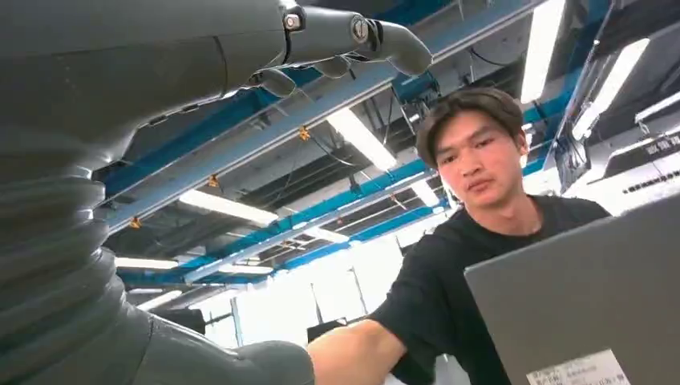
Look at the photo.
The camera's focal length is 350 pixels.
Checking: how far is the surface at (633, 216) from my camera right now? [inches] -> Somewhere near 10.5 inches.
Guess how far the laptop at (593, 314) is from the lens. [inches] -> That's 10.6 inches.
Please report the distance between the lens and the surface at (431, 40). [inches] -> It's about 95.9 inches away.
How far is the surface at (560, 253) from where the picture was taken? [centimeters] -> Depth: 27.7 centimeters.
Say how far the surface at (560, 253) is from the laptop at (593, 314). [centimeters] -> They're about 5.2 centimeters apart.
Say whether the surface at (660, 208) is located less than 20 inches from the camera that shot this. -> Yes
